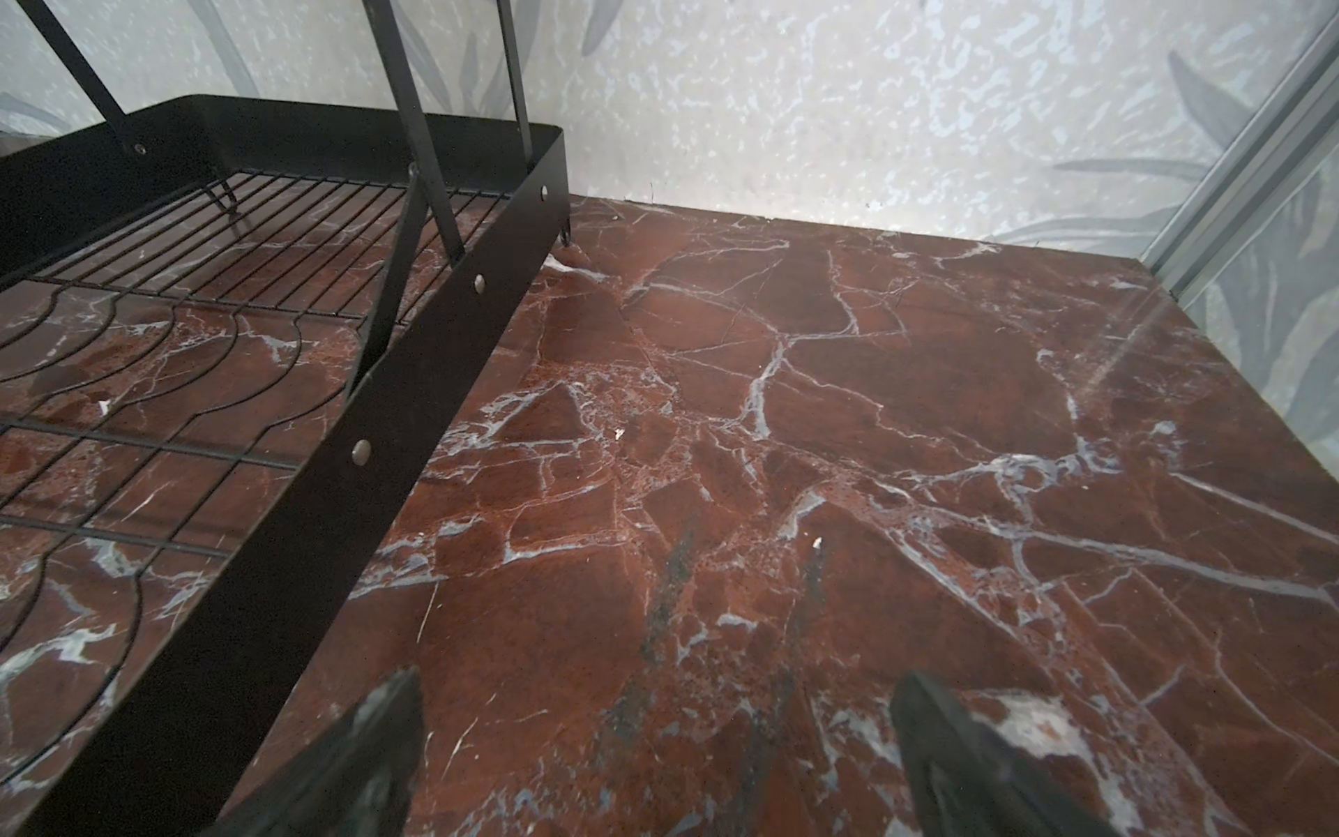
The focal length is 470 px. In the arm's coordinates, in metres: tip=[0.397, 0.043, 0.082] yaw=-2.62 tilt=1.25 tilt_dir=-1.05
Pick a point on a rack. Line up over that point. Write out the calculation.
Rack: pixel (405, 404)
Spot straight below the gripper: (652, 773)
Error right in the image ≈ -0.096 m
Error up in the image ≈ 0.098 m
Image right, in the arm's axes = (cos(yaw), sin(yaw)) = (cos(-2.62), sin(-2.62)) = (-0.867, -0.498)
Image up, in the arm's axes = (-sin(yaw), cos(yaw)) = (0.498, -0.867)
Move = error right × image right + error up × image up = -0.096 × (-0.867, -0.498) + 0.098 × (0.498, -0.867) = (0.132, -0.037) m
Goal = tip + move = (0.397, 0.043) + (0.132, -0.037) = (0.529, 0.006) m
Distance to move = √(0.132² + (-0.037)²) = 0.137 m
Lined up before the move (within 0.02 m)? 0.137 ≥ 0.02, so no
